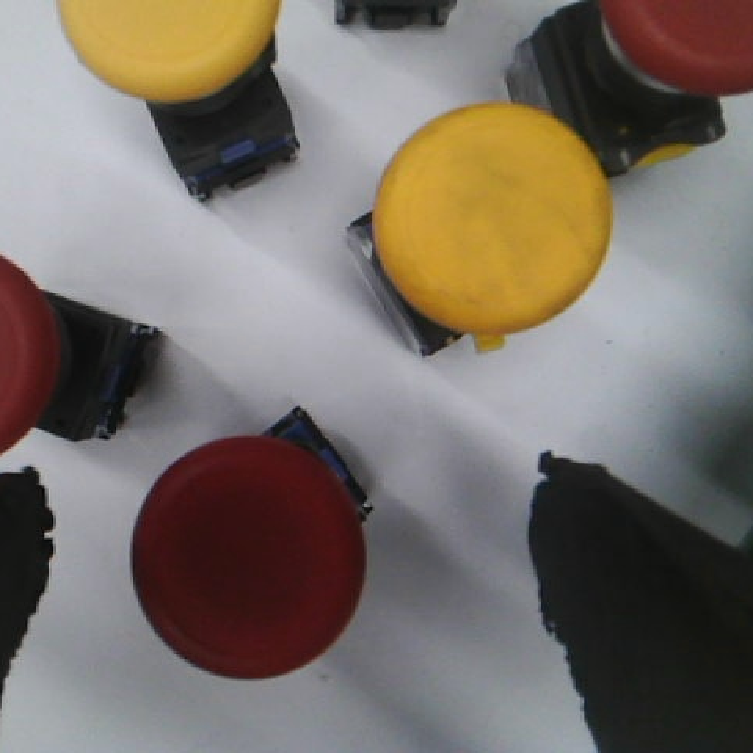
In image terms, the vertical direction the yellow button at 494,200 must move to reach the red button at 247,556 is down.
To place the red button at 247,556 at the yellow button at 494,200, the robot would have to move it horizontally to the right in the image.
